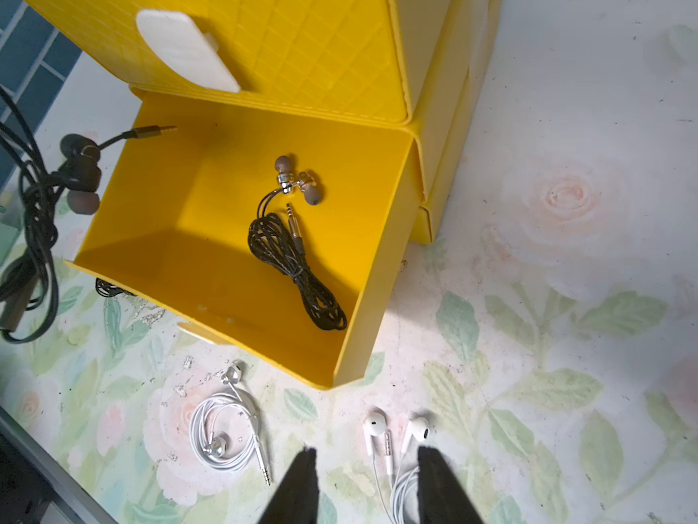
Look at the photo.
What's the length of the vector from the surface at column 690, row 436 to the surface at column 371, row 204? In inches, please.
9.9 in

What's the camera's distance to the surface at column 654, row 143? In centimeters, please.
I'd estimate 25.9 cm.

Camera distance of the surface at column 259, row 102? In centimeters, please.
Around 17.3 cm.

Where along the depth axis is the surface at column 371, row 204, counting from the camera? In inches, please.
8.7 in, roughly.

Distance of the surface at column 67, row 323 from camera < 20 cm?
Nope

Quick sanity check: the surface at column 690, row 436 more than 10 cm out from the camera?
Yep

